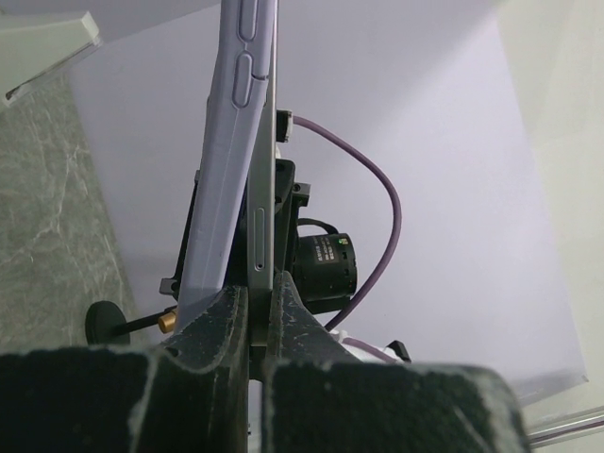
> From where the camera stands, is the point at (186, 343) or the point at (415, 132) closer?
the point at (186, 343)
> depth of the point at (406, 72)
~84.7 centimetres
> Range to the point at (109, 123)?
~83.5 centimetres
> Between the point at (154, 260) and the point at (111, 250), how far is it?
~9.3 centimetres
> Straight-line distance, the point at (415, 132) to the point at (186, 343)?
~84.2 centimetres
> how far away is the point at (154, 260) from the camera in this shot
~83.4 centimetres
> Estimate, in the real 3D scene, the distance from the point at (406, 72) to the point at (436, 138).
~14.9 centimetres
